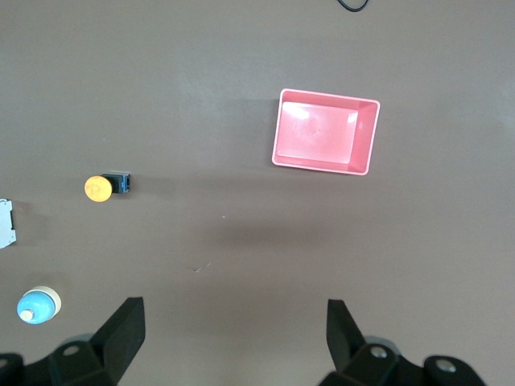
Q: How far is the pink-red box seen at <365, 142> from where the fingertips are? Roughly is fine. Write numbers in words.
A: Fifteen inches.
